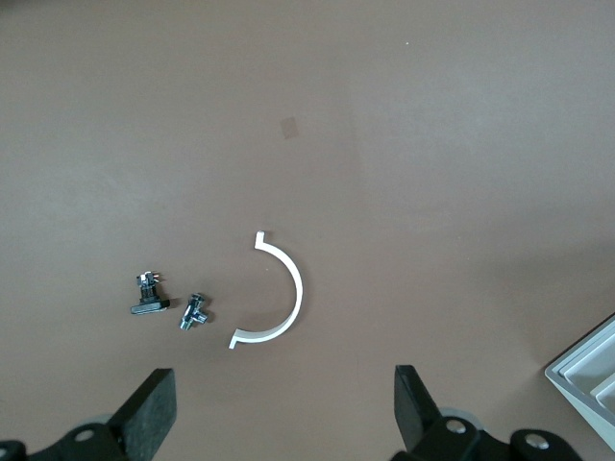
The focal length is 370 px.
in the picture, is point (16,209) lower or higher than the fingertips higher
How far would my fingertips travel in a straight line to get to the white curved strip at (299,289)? 16.6 in
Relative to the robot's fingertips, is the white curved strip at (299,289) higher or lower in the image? higher
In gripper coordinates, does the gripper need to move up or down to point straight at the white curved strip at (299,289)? down
